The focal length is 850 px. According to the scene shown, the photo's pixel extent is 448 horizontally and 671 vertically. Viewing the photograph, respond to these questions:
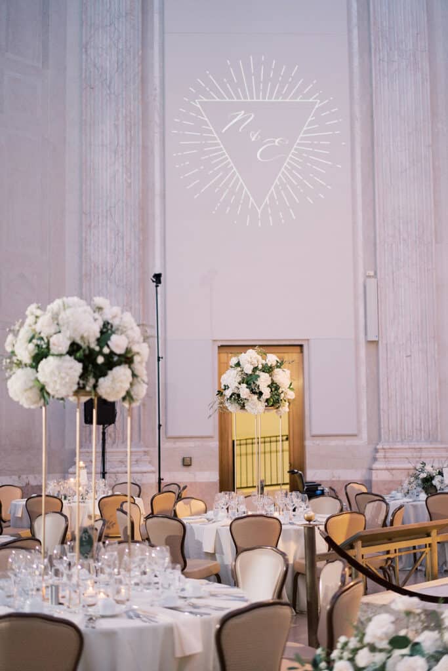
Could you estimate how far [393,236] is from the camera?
1323 cm

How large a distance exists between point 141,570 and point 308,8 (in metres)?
11.3

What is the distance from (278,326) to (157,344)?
76.2 inches

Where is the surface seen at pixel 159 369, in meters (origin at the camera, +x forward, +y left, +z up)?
(12.71, 0.96, -0.52)

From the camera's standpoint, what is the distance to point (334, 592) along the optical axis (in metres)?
4.59

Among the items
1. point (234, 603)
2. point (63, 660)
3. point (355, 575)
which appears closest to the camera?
point (63, 660)

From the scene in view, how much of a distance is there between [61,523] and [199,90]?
8047 millimetres

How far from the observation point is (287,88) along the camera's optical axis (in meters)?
13.5

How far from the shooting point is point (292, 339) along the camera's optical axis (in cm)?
1313

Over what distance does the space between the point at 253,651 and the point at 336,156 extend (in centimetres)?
1070

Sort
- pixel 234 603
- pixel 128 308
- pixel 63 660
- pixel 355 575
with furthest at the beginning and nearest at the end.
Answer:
pixel 128 308
pixel 355 575
pixel 234 603
pixel 63 660

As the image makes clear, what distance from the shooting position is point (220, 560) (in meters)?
7.66

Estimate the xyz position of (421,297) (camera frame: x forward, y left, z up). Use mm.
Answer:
(13133, -3057, 594)

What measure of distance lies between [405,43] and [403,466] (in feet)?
22.0

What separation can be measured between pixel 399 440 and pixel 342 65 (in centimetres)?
602

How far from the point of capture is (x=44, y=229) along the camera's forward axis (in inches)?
502

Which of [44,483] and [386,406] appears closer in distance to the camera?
[44,483]

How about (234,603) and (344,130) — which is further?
(344,130)

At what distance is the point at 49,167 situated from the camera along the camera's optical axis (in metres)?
12.9

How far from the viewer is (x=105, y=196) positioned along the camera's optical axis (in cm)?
1287

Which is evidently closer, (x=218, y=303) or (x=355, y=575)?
(x=355, y=575)

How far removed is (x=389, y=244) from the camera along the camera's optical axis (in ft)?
43.3

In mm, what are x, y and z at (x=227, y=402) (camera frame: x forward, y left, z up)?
(8969, -42, -711)
